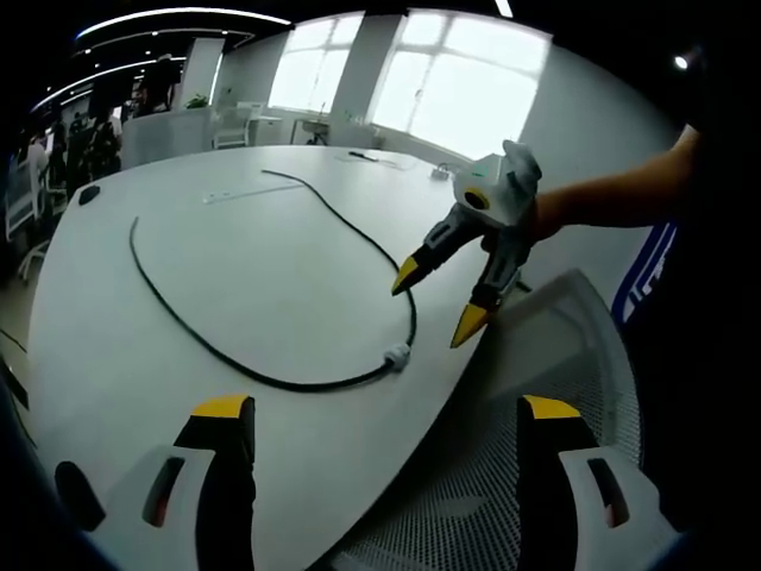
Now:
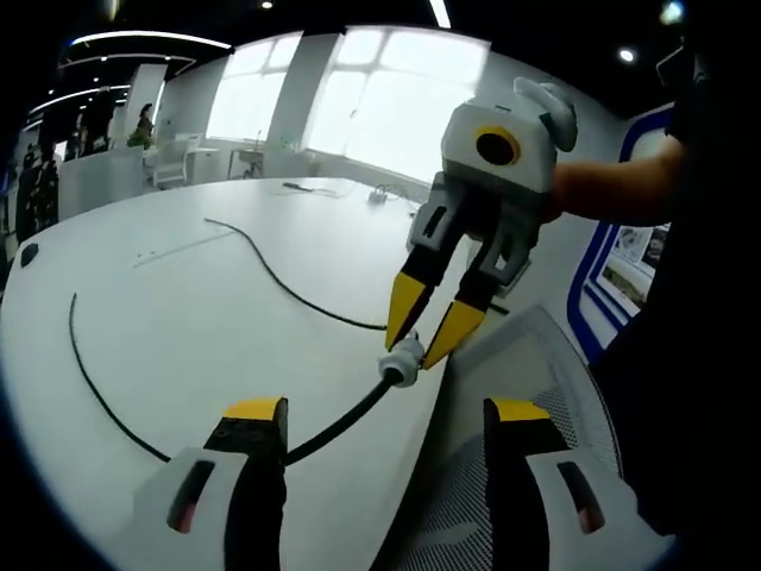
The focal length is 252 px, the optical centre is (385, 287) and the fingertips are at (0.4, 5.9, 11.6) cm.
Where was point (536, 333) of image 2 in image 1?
[576, 295]
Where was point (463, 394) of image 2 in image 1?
[506, 345]
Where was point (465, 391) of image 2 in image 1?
[509, 343]
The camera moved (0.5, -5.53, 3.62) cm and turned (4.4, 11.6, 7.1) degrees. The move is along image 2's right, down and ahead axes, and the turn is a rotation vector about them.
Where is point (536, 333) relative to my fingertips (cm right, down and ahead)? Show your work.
Same point in image 1: (576, 295)
Lens distortion: too large to triangulate
Depth by eye ≈ 28.6 cm
Right of the camera ≈ 20.0 cm
Down from the camera ≈ 6.1 cm
Offset = (right, down, depth) - fingertips = (20.0, 6.1, 28.6) - (0.4, 5.9, 11.6) = (19.6, 0.2, 17.0) cm
Is that point where the fingertips would close? no
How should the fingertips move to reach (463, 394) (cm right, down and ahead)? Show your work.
Same point in image 1: (506, 345)
Lens distortion: too large to triangulate
Depth by eye ≈ 32.2 cm
Right of the camera ≈ 11.0 cm
Down from the camera ≈ 15.1 cm
Offset = (right, down, depth) - fingertips = (11.0, 15.1, 32.2) - (0.4, 5.9, 11.6) = (10.6, 9.2, 20.6) cm
Is that point where the fingertips would close? no
